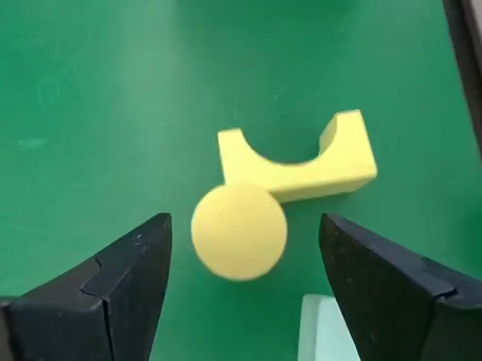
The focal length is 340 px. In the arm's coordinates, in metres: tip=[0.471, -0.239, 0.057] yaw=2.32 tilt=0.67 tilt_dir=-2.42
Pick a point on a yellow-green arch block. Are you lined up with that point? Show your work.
Yellow-green arch block: at (341, 170)
Going straight down, the gripper lands at: (235, 251)
Error right in the image ≈ 0.041 m
Error up in the image ≈ 0.028 m
Image right, in the arm's axes = (cos(yaw), sin(yaw)) = (cos(2.32), sin(2.32)) = (-0.681, 0.732)
Image up, in the arm's axes = (-sin(yaw), cos(yaw)) = (-0.732, -0.681)
Move = error right × image right + error up × image up = 0.041 × (-0.681, 0.732) + 0.028 × (-0.732, -0.681) = (-0.048, 0.011) m
Target = tip + move = (0.471, -0.239) + (-0.048, 0.011) = (0.423, -0.228) m
Distance to move = √((-0.048)² + 0.011²) = 0.049 m
Lined up (within 0.02 m)? 0.049 ≥ 0.02, so no
